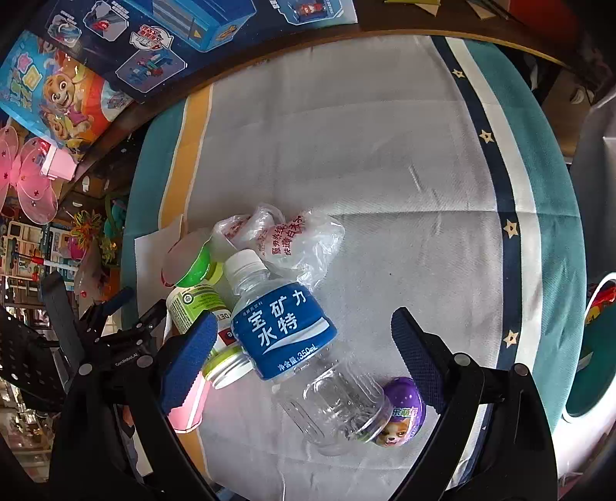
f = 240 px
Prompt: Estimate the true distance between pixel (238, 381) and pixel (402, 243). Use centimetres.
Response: 19.6 cm.

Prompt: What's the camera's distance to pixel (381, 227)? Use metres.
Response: 0.178 m.

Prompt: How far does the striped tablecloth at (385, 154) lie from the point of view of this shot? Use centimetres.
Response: 18.3 cm.

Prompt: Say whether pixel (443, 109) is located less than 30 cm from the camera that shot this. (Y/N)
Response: Y.

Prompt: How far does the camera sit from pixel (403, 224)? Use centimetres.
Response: 17.2 cm.

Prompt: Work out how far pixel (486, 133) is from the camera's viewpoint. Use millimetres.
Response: 152 mm.

